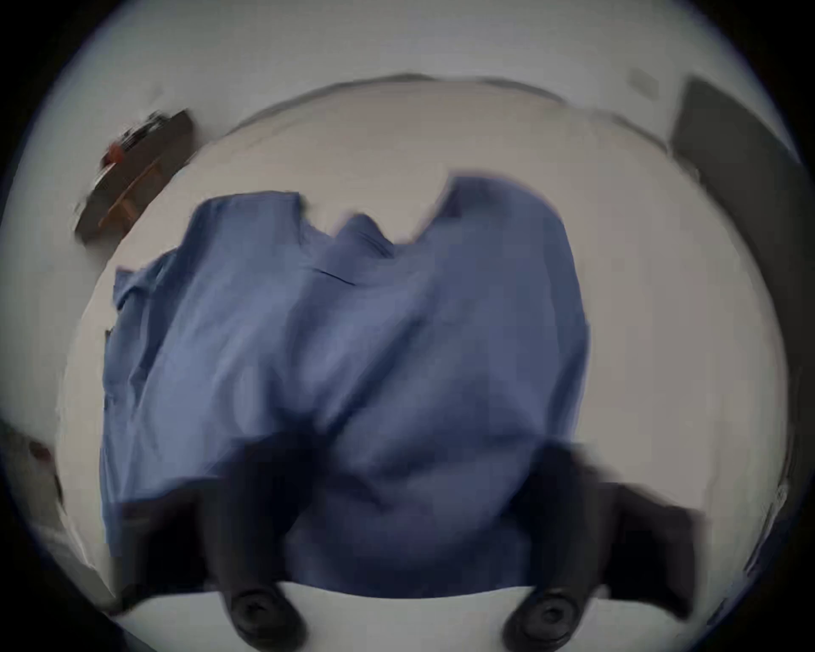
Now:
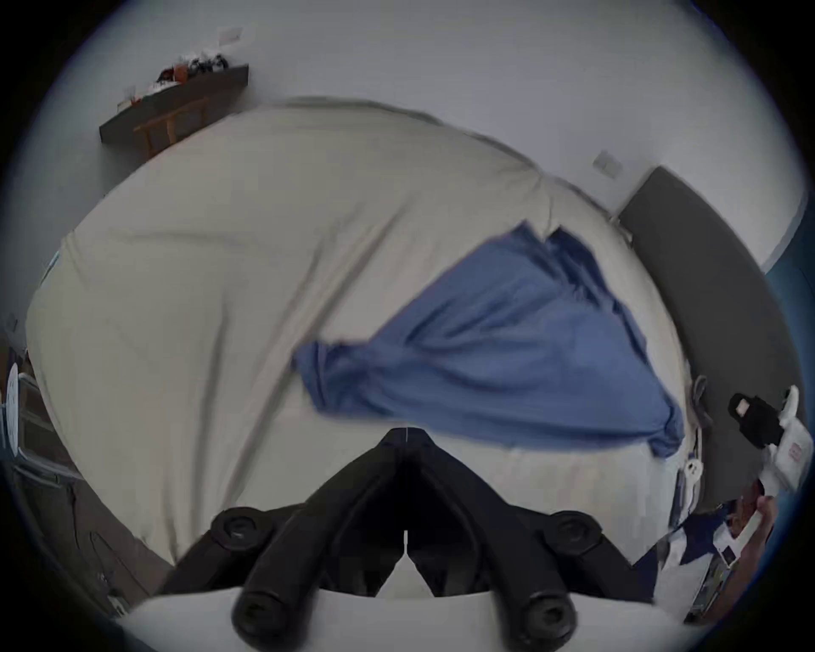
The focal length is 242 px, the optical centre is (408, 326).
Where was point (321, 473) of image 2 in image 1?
out of view
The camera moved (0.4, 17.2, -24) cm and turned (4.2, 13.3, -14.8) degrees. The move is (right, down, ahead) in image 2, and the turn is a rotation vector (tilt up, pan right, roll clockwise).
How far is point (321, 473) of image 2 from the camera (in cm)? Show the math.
In image 1: out of view, so can't triangulate
Estimated depth ~ 16.5 cm
